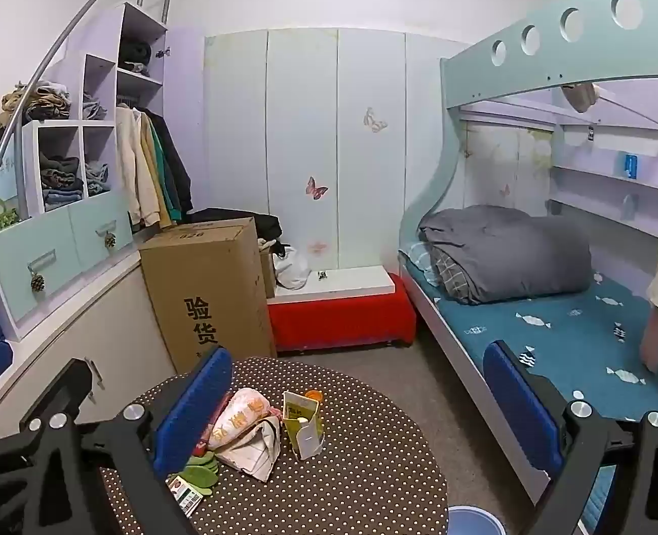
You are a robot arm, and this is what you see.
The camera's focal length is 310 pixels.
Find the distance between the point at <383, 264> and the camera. About 194.4cm.
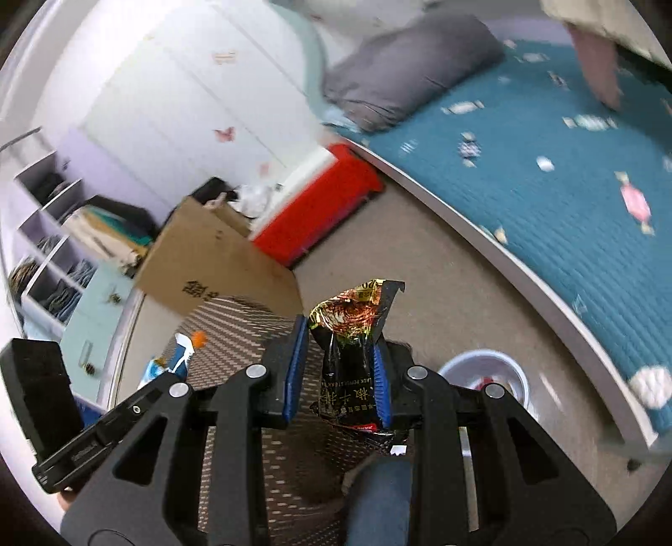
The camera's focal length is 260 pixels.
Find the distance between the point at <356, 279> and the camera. About 128.8cm.
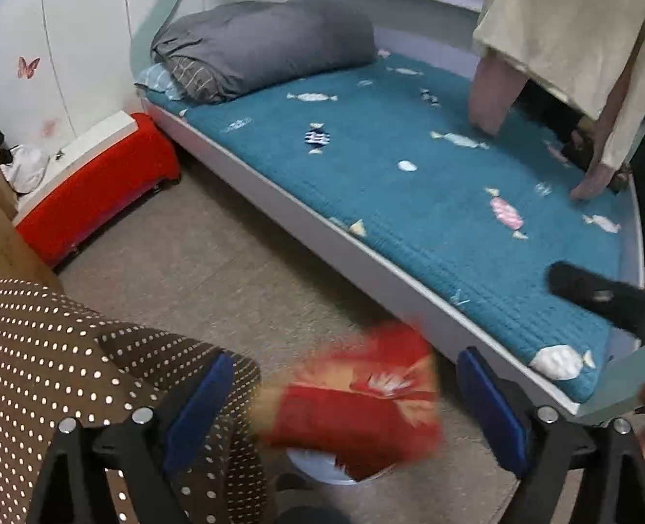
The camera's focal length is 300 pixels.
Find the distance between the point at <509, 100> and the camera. About 60.5cm.
